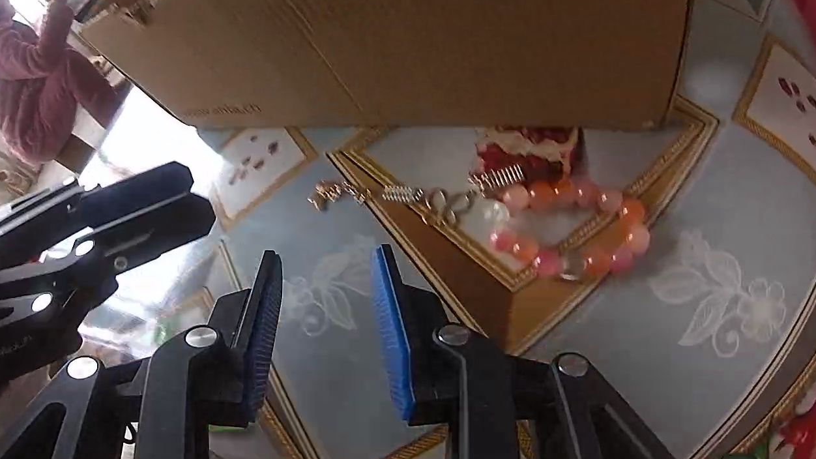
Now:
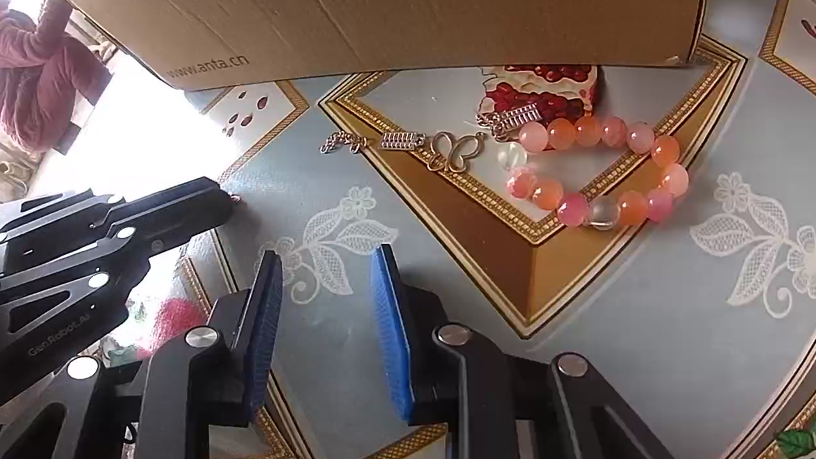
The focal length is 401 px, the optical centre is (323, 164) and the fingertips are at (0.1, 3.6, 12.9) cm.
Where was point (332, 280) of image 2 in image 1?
[339, 316]
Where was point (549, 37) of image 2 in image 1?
[536, 103]
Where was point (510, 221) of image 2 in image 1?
[492, 270]
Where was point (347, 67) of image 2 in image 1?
[352, 121]
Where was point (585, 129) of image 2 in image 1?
[561, 192]
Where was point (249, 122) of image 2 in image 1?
[261, 166]
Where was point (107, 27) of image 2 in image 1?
[124, 67]
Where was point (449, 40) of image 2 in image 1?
[446, 102]
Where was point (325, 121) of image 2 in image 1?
[332, 171]
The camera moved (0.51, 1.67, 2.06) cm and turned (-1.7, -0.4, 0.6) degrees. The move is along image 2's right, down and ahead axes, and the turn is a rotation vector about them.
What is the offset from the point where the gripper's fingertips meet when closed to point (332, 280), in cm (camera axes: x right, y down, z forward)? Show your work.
In image 1: (339, 316)
Lens distortion: too large to triangulate
Estimated depth: about 14.0 cm
Right of the camera: about 0.3 cm
Down from the camera: about 4.2 cm
From the fingertips = (right, down, depth) - fingertips = (0.3, 4.2, 14.0) - (0.1, 3.6, 12.9) = (0.2, 0.6, 1.1) cm
If I closed now, would that point be between the fingertips? maybe
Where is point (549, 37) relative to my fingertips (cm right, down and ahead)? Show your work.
In image 1: (536, 103)
Lens distortion: too large to triangulate
Estimated depth: about 12.2 cm
Right of the camera: about 8.1 cm
Down from the camera: about -4.5 cm
From the fingertips = (right, down, depth) - fingertips = (8.1, -4.5, 12.2) - (0.1, 3.6, 12.9) = (8.0, -8.1, -0.7) cm
If I closed now, would that point be between the fingertips? no
